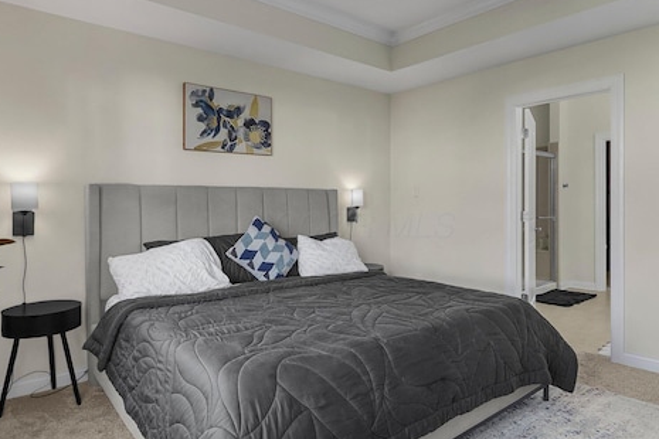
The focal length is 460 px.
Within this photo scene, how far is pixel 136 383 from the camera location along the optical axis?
2.15 m

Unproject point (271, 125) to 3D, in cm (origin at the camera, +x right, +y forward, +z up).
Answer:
(-51, 416, 84)

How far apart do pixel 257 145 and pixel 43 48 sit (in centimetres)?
160

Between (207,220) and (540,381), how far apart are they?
262 centimetres

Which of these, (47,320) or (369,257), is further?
(369,257)

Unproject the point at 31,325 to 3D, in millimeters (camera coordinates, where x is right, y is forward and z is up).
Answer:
(-1625, 2661, -581)

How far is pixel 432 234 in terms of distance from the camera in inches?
186

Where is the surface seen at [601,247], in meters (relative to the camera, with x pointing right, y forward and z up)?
(3.55, 5.75, -0.36)

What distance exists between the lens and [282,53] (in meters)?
3.80

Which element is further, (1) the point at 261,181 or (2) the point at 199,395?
(1) the point at 261,181

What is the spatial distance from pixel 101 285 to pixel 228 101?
1.72m

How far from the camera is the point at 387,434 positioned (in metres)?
1.74

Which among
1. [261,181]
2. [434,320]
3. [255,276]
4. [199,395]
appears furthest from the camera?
[261,181]

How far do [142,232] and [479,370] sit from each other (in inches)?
98.2

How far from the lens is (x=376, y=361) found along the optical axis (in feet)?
6.01

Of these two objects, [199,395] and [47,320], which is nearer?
[199,395]

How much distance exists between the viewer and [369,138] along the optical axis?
493cm

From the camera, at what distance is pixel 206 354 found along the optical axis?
1.76 metres

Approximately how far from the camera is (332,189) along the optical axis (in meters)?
4.59

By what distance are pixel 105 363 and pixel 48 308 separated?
592mm

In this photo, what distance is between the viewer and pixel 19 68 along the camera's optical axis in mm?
3060

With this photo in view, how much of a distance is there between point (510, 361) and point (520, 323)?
25cm

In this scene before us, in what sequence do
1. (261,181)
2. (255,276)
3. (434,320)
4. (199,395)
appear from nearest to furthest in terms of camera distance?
(199,395), (434,320), (255,276), (261,181)
